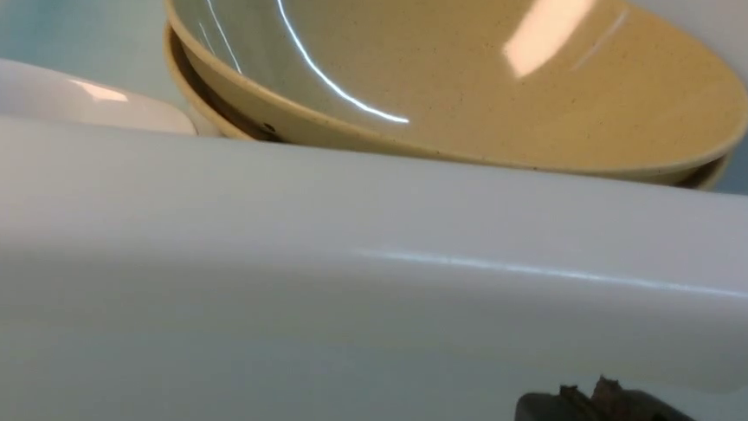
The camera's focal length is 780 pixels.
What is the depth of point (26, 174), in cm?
13.6
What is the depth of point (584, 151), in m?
0.339
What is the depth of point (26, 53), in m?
0.466
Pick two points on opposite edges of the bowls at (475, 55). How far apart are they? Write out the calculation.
Actual span ≈ 20.9 cm
Edges: (168, 22), (744, 85)
Span in pixels = √((744 − 168)² + (85 − 22)²) = 579 px
